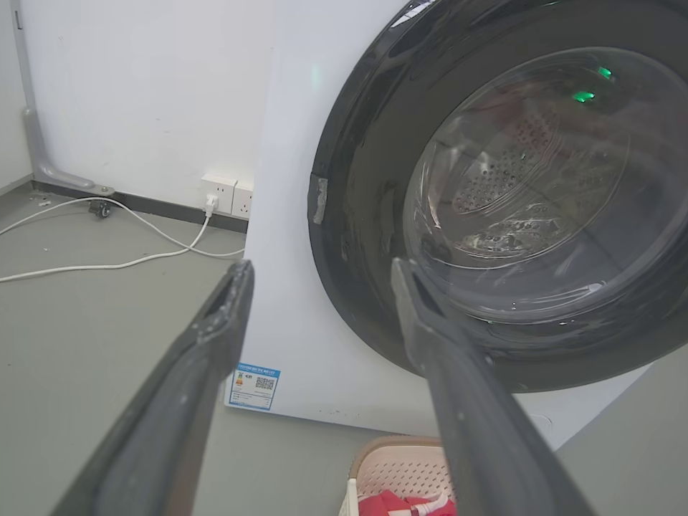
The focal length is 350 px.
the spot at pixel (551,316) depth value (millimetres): 440
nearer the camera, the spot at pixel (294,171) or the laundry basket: spot at pixel (294,171)
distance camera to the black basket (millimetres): no black basket in view
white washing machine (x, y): (304,344)
